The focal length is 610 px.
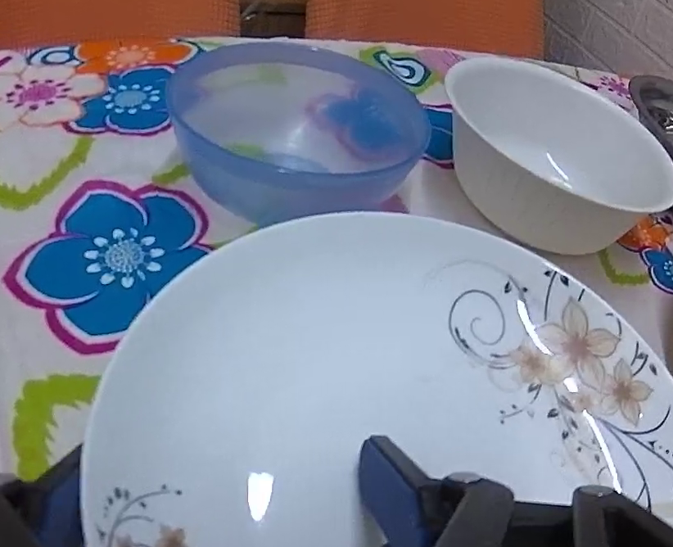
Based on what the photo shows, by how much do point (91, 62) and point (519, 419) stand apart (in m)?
0.283

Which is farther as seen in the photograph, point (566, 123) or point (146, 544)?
point (566, 123)

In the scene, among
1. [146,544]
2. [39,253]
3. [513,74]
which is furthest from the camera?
[513,74]

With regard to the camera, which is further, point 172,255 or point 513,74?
point 513,74

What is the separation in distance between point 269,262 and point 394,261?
1.61 inches

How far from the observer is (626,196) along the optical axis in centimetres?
26.9

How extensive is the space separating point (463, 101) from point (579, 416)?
150 millimetres

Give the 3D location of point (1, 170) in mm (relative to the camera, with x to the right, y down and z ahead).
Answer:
(-142, -46, 231)

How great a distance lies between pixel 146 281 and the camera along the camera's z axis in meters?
0.205

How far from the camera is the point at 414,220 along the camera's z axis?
19.4 centimetres

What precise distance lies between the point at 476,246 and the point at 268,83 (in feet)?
0.418

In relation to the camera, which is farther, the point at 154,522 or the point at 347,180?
the point at 347,180

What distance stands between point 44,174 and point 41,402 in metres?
0.113

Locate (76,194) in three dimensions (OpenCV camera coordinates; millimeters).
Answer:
(-103, -33, 228)

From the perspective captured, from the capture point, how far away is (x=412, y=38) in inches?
32.04

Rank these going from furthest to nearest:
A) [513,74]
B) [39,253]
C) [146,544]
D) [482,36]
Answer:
[482,36], [513,74], [39,253], [146,544]

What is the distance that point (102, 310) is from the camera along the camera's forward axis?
19.2 centimetres

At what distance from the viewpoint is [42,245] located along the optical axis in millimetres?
207

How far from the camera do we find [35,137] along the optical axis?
25.2 centimetres

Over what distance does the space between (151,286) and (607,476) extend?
167 mm

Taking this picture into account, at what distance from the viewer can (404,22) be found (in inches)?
31.45

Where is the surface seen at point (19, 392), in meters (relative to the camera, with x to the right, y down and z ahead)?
(-0.095, 0.036, 0.164)

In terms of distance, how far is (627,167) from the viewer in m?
0.275
